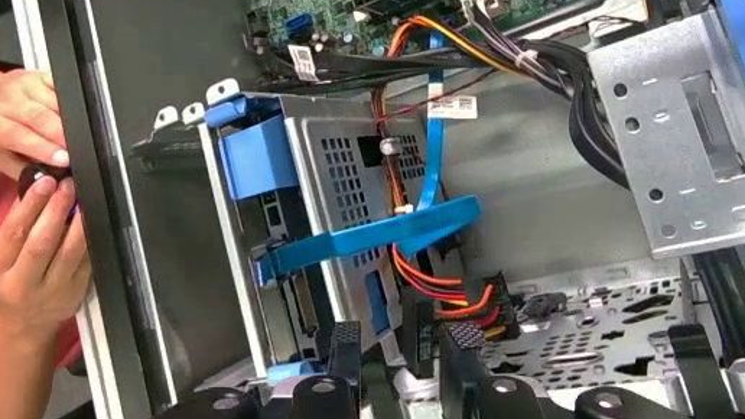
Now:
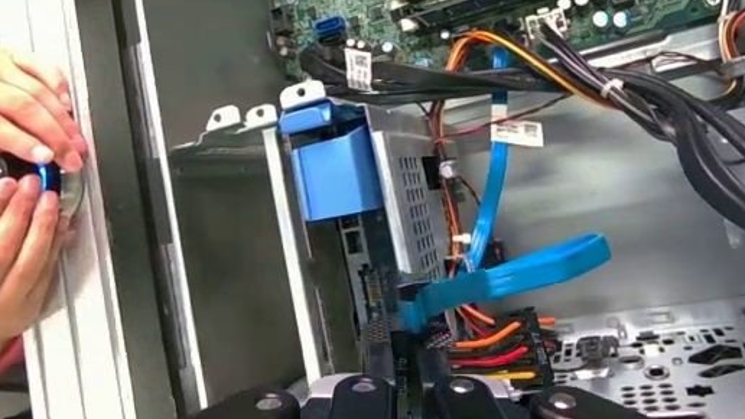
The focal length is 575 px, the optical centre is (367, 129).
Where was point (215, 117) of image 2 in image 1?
[160, 117]
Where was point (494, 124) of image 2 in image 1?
[430, 102]
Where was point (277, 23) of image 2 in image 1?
[252, 26]
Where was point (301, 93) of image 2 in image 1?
[221, 90]
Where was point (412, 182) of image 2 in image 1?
[340, 160]
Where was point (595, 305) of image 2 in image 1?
[560, 265]
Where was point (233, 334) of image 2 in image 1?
[207, 304]
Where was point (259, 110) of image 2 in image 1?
[191, 108]
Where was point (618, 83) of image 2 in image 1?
[532, 53]
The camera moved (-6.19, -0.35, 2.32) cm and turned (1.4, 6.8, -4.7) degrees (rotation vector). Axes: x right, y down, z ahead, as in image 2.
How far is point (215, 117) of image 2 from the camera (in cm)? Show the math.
Same point in image 1: (160, 117)
Lens distortion: small
Without the rotation = (160, 117) rotated by (-1.4, -6.8, 4.7) degrees = (81, 110)
Shift in x = 81 − 215 = -134 px
Pixels from centre = 81 − 367 = -286 px
Depth = (focal length × move right − pixels from centre × move ahead) ÷ shift = (575 × (-6.19) − (-286) × 2.32) ÷ (-134) = (-3559.25 − (-663.52)) ÷ (-134) = -2895.73 ÷ (-134) = 21.6 cm
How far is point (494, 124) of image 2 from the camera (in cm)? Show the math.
Same point in image 1: (430, 102)
Lens distortion: small
Without the rotation = (430, 102) rotated by (-1.4, -6.8, 4.7) degrees = (363, 119)
Shift in x = 363 − 494 = -131 px
Pixels from centre = 363 − 367 = -4 px
Depth = (focal length × move right − pixels from centre × move ahead) ÷ shift = (575 × (-6.19) − (-4) × 2.32) ÷ (-131) = (-3559.25 − (-9.28)) ÷ (-131) = -3549.97 ÷ (-131) = 27.1 cm
